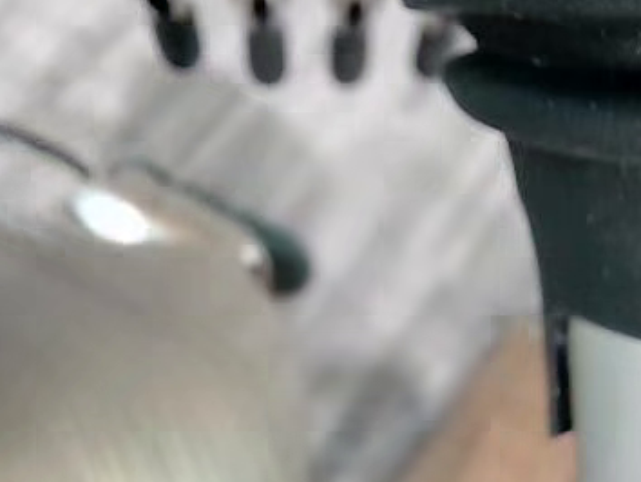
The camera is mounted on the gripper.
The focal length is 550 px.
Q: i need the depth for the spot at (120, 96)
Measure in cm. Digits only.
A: 51.8
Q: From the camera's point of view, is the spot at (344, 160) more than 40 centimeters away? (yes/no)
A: Yes.
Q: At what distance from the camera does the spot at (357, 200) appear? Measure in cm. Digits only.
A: 59.1
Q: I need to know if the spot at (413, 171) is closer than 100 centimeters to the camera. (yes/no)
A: Yes.
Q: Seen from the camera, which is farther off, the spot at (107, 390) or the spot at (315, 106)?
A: spot at (315, 106)
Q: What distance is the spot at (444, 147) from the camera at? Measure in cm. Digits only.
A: 61.8
